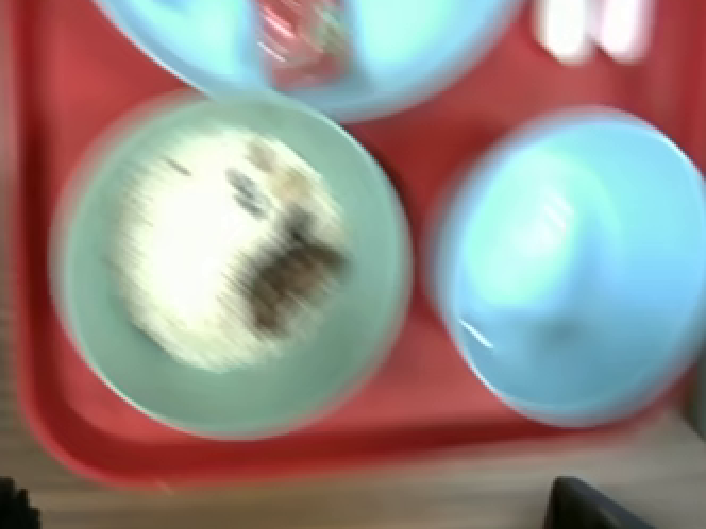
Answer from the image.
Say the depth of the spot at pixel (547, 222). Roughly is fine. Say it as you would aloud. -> thirty-two centimetres
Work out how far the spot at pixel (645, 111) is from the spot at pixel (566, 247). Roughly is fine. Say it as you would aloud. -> seven centimetres
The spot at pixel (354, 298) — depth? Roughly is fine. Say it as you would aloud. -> twenty-seven centimetres
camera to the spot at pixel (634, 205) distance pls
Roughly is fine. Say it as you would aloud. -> thirty-one centimetres
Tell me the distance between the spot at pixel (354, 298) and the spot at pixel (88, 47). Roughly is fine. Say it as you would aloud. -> fourteen centimetres
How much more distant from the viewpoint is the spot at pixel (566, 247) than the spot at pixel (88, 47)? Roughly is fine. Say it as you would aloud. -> seven centimetres
